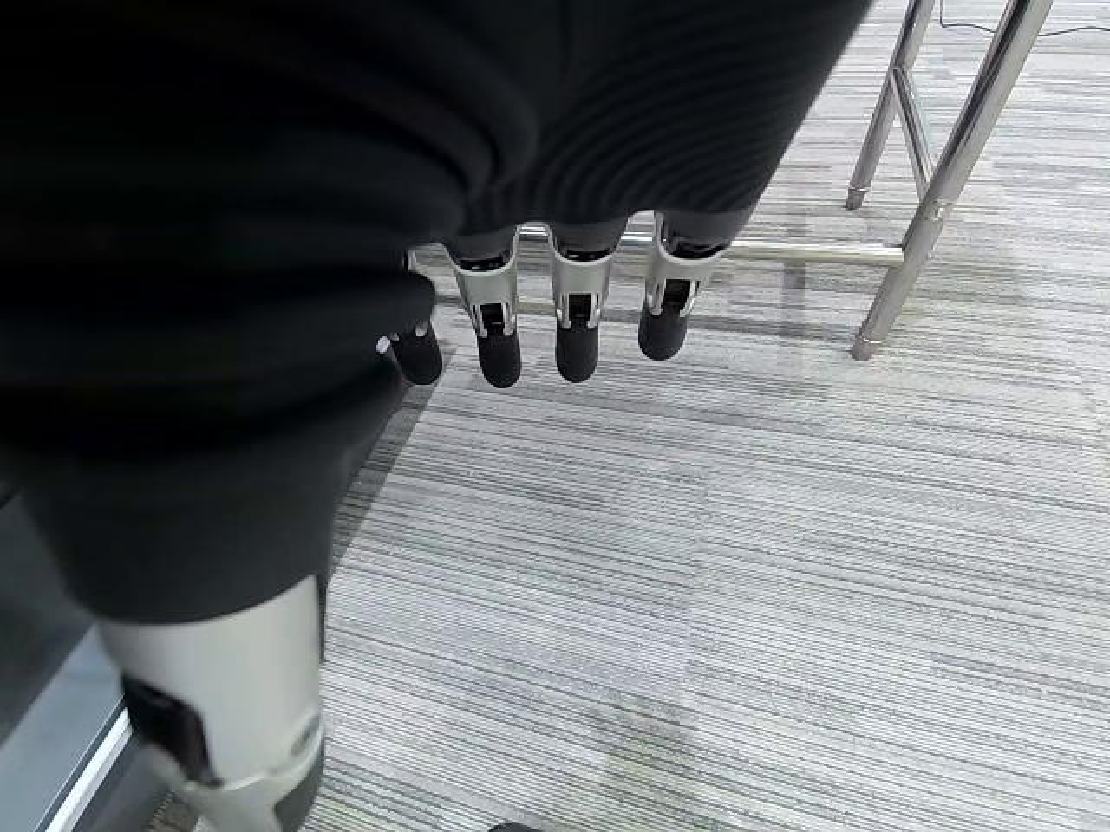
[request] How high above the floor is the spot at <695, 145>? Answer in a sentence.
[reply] The spot at <695, 145> is 57.3 cm above the floor.
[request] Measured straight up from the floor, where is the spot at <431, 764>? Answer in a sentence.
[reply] Relative to the floor, the height of the spot at <431, 764> is 0.0 cm.
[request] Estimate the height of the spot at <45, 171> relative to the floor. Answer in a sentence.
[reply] The spot at <45, 171> is 59.0 cm above the floor.
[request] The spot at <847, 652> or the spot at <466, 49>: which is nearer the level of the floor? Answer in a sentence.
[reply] Of the spot at <847, 652> and the spot at <466, 49>, the spot at <847, 652> is lower.
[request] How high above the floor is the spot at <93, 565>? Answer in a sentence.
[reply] Measured up from the floor, the spot at <93, 565> is at 56.2 cm.
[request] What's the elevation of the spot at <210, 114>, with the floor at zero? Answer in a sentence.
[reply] Measured up from the floor, the spot at <210, 114> is at 59.2 cm.
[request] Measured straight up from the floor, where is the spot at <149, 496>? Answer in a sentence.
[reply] Measured up from the floor, the spot at <149, 496> is at 56.8 cm.
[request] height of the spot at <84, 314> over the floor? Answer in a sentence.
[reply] Measured up from the floor, the spot at <84, 314> is at 58.1 cm.
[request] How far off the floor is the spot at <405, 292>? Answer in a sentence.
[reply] Measured up from the floor, the spot at <405, 292> is at 57.2 cm.
